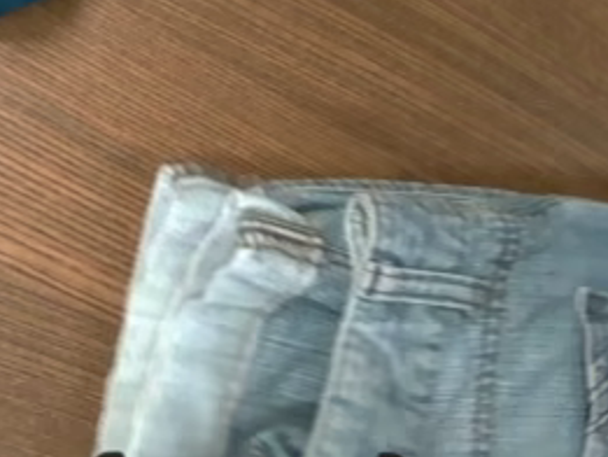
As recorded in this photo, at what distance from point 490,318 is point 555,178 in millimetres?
71

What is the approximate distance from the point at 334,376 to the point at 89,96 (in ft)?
0.43

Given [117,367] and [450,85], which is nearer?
[117,367]

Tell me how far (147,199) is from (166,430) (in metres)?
0.08

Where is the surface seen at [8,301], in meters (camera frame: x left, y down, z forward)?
(0.100, 0.025, 0.249)

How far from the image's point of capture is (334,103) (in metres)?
0.29

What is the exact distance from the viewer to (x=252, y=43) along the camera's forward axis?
0.28 meters

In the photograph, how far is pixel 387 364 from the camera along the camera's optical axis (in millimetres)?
286

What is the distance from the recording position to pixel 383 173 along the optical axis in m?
0.30

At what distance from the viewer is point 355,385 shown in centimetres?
28.1

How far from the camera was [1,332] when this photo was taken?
249 mm

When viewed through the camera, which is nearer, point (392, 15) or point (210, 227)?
point (210, 227)

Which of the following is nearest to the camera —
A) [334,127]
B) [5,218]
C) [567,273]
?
[5,218]

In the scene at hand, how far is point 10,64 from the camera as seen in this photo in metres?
0.25

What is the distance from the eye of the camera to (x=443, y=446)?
298 mm

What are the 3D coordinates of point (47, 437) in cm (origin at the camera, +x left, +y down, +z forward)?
(8.8, 7.1, 25.4)

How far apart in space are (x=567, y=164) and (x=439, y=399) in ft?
0.38

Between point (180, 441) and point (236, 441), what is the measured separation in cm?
2.0

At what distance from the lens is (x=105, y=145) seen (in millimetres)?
261

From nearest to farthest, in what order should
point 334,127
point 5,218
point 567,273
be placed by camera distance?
point 5,218 < point 334,127 < point 567,273

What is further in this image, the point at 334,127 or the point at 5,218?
the point at 334,127

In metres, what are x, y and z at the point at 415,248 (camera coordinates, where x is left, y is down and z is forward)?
(-0.041, 0.007, 0.285)

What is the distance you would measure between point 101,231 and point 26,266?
0.091 ft
